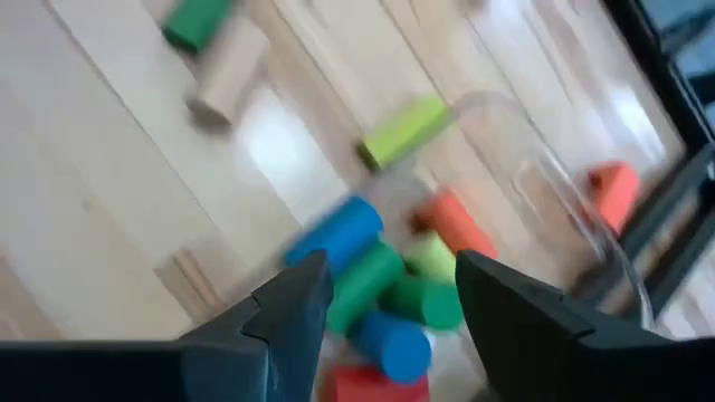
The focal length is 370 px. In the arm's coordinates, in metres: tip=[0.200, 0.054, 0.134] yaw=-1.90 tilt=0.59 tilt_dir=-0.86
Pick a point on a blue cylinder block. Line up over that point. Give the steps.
Blue cylinder block: at (339, 232)
Spot straight below the gripper: (312, 257)
Gap right in the image ≈ 0.011 m
Gap up in the image ≈ 0.015 m
Image right, in the arm's axes = (cos(yaw), sin(yaw)) = (cos(-1.90), sin(-1.90)) = (-0.323, -0.946)
Image up, in the arm's axes = (-sin(yaw), cos(yaw)) = (0.946, -0.323)
Move = gap right × image right + gap up × image up = 0.011 × (-0.323, -0.946) + 0.015 × (0.946, -0.323) = (0.011, -0.015) m
New position = tip + move = (0.200, 0.054) + (0.011, -0.015) = (0.211, 0.039) m
Distance to move = √(0.011² + (-0.015)²) = 0.019 m
Already lined up (within 0.02 m)? 0.019 < 0.02, so yes
